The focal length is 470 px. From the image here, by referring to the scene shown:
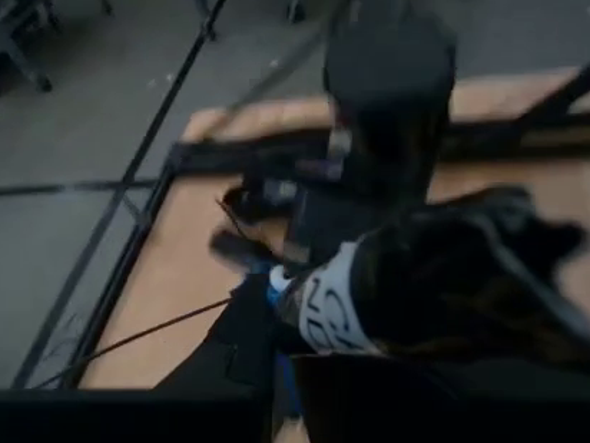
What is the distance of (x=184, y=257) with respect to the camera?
68.1 cm

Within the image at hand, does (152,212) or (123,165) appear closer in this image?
(152,212)

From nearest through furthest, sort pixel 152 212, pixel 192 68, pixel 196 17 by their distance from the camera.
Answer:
pixel 152 212, pixel 192 68, pixel 196 17

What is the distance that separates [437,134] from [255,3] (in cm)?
304.7

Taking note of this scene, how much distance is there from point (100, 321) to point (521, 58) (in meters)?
1.973

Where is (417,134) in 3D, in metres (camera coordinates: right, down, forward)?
(0.064, -0.047, 0.256)

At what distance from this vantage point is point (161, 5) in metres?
3.405

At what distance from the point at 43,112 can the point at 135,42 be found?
0.799 meters

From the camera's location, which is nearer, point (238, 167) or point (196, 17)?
point (238, 167)

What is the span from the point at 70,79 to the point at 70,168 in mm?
1027

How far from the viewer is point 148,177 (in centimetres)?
214.5

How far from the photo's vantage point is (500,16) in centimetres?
219.8

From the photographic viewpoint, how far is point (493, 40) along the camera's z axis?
2.101 metres

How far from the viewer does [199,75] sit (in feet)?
8.502

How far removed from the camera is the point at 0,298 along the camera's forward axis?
6.226 feet

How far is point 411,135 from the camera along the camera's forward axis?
10.07 inches

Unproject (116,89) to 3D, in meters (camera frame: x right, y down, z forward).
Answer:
(-1.111, -0.822, 2.766)
